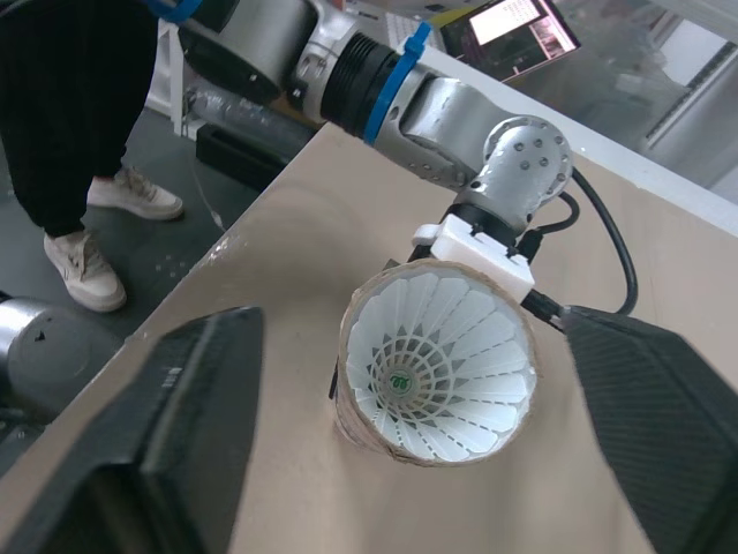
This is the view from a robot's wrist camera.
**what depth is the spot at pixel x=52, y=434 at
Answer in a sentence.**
Measured from the camera, the spot at pixel x=52, y=434 is 0.218 metres away.

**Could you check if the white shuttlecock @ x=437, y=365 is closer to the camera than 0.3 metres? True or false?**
True

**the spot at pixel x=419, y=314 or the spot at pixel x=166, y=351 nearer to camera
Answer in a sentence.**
Depth-wise, of the spot at pixel x=419, y=314 and the spot at pixel x=166, y=351, the nearer is the spot at pixel x=166, y=351.

